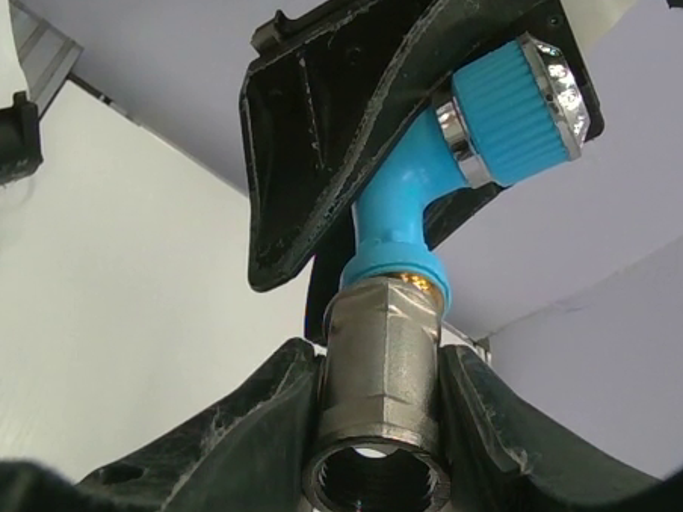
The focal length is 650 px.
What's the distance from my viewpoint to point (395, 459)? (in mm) 122
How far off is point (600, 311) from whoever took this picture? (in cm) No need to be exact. 92
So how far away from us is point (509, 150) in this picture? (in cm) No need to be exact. 18
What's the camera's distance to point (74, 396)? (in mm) 567
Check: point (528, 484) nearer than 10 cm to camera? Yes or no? yes
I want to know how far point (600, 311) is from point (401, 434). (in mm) 892
